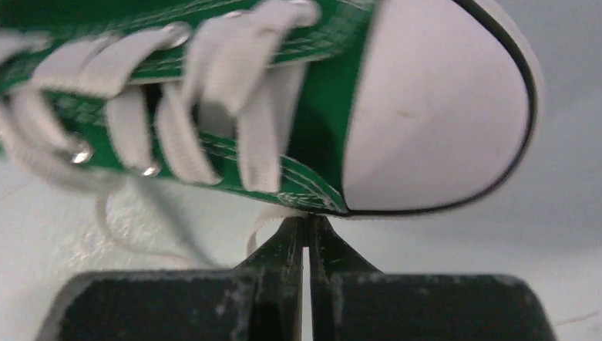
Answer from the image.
> How far apart, point to point, are the toe cap at pixel (432, 110) and the point at (158, 18)?
1. 45 mm 2. 98 mm
2
> Would you say the point at (279, 64) sits under 60 mm away from the camera?
1. No 2. Yes
1
> Which of these two is further from the camera: the point at (72, 308), the toe cap at pixel (432, 110)?
1. the point at (72, 308) 2. the toe cap at pixel (432, 110)
2
> I wonder if the point at (59, 107) is further away from the camera than the point at (582, 191).
1. No 2. Yes
1
> Find the distance between the point at (158, 18) and the camera.
1. 167 mm 2. 97 mm 3. 286 mm 4. 490 mm
2
> Which object has the greater depth, the point at (512, 84) or the point at (479, 231)?
1. the point at (479, 231) 2. the point at (512, 84)
1
